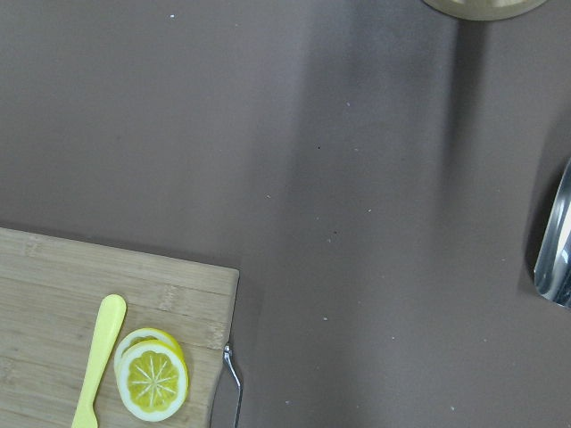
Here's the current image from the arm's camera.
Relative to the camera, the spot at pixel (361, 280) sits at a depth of 33 cm.
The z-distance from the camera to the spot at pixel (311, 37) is 35 cm.
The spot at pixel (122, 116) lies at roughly 37 cm from the camera.
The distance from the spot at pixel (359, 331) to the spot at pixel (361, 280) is 4 cm.
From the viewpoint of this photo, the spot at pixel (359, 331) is 33 cm away.
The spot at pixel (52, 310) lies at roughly 36 cm from the camera.
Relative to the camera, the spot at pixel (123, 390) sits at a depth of 32 cm.
